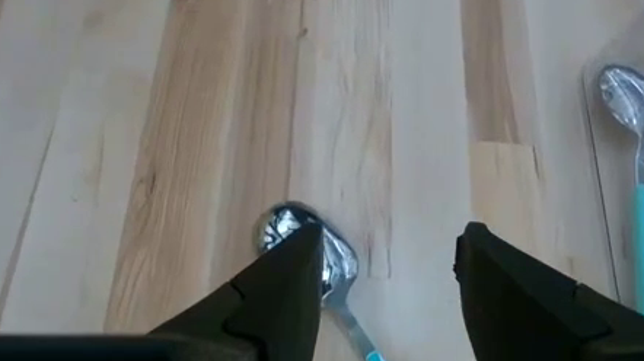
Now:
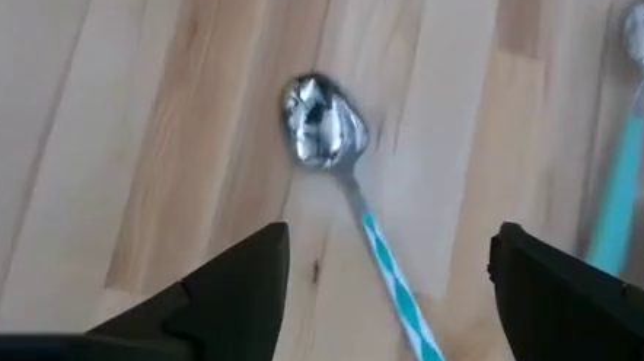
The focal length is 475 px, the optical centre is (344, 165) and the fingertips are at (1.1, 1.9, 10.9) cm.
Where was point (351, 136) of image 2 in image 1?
[339, 264]
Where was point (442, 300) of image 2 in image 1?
out of view
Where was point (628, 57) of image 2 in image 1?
[615, 121]
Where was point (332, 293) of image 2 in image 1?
out of view
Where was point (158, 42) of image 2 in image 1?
[116, 202]
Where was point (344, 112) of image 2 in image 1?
[327, 240]
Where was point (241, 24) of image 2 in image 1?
[203, 167]
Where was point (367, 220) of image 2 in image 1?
[374, 359]
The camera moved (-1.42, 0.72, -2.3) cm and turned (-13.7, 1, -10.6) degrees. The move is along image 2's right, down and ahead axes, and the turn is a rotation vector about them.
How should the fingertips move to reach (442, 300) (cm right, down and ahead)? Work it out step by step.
In image 1: out of view, so can't triangulate
Depth by eye ≈ 26.0 cm
Right of the camera = (x - centre x) · depth / focal length = (442 - 344) · 26.0 / 475 = 5.4 cm
Down from the camera = (y - centre y) · depth / focal length = (300 - 165) · 26.0 / 475 = 7.4 cm
From the fingertips = (right, down, depth) - fingertips = (5.4, 7.4, 26.0) - (1.1, 1.9, 10.9) = (4.3, 5.5, 15.1) cm
Between the fingers? no
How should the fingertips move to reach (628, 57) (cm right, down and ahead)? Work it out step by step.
In image 1: (615, 121)
Lens distortion: small
With the camera's turn undone = (615, 121) rotated by (13.7, -1, 10.6) degrees = (629, 56)
Shift in x = 629 - 628 = 1 px, too small to triangulate
Depth by eye ≈ 29.3 cm
Right of the camera ≈ 17.7 cm
Down from the camera ≈ -6.8 cm
From the fingertips = (right, down, depth) - fingertips = (17.7, -6.8, 29.3) - (1.1, 1.9, 10.9) = (16.6, -8.7, 18.4) cm
Between the fingers? no
